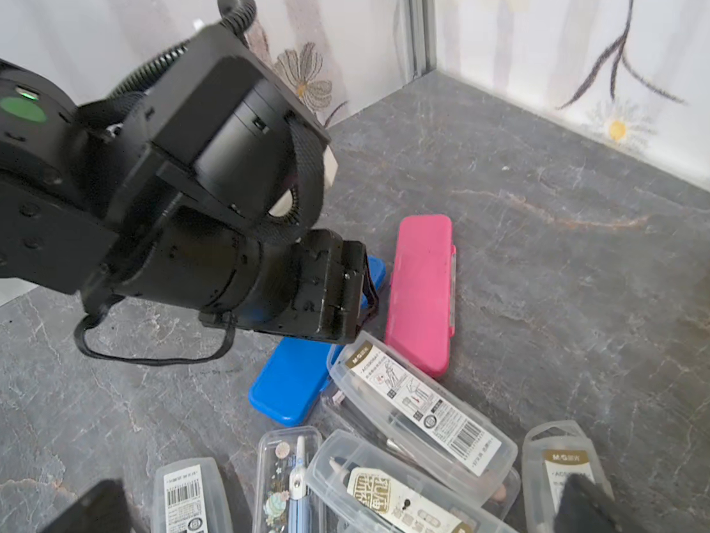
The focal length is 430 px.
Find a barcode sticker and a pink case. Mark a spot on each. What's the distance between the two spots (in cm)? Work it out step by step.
Barcode sticker: at (441, 421), depth ≈ 26.8 cm
Pink case: at (420, 330), depth ≈ 34.4 cm
Gap in the image plane ≈ 4.2 cm
Depth gap = 34.4 - 26.8 = 7.6 cm
Total distance = sqrt(gap in the image plane^2 + depth gap^2) = sqrt(4.2^2 + 7.6^2) = 8.7 cm
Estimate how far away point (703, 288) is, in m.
0.338
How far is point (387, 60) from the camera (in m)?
0.678
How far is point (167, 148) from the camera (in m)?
0.180
